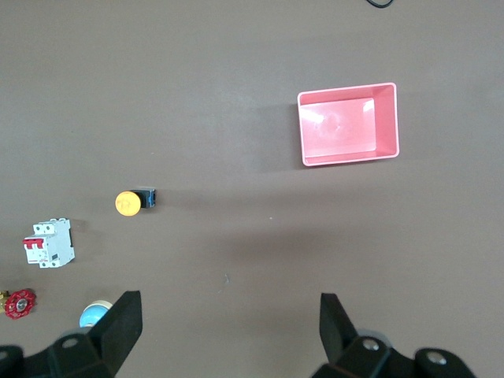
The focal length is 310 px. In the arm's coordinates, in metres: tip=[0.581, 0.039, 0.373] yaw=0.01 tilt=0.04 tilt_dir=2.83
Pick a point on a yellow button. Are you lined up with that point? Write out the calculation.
Yellow button: pixel (128, 204)
Spot straight below the gripper: (254, 202)
Error right in the image ≈ -0.188 m
Error up in the image ≈ 0.011 m
Image right, in the arm's axes = (cos(yaw), sin(yaw)) = (cos(0.01), sin(0.01)) = (1.000, 0.010)
Image up, in the arm's axes = (-sin(yaw), cos(yaw)) = (-0.010, 1.000)
Move = error right × image right + error up × image up = -0.188 × (1.000, 0.010) + 0.011 × (-0.010, 1.000) = (-0.188, 0.009) m
Goal = tip + move = (0.581, 0.039) + (-0.188, 0.009) = (0.393, 0.048) m
Length of the move = √((-0.188)² + 0.009²) = 0.188 m
Lined up (within 0.02 m)? 0.188 ≥ 0.02, so no
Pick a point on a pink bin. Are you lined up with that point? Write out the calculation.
Pink bin: pixel (347, 124)
Spot straight below the gripper: (254, 202)
Error right in the image ≈ 0.160 m
Error up in the image ≈ 0.132 m
Image right, in the arm's axes = (cos(yaw), sin(yaw)) = (cos(0.01), sin(0.01)) = (1.000, 0.010)
Image up, in the arm's axes = (-sin(yaw), cos(yaw)) = (-0.010, 1.000)
Move = error right × image right + error up × image up = 0.160 × (1.000, 0.010) + 0.132 × (-0.010, 1.000) = (0.159, 0.134) m
Goal = tip + move = (0.581, 0.039) + (0.159, 0.134) = (0.740, 0.173) m
Length of the move = √(0.159² + 0.134²) = 0.208 m
Lined up (within 0.02 m)? 0.208 ≥ 0.02, so no
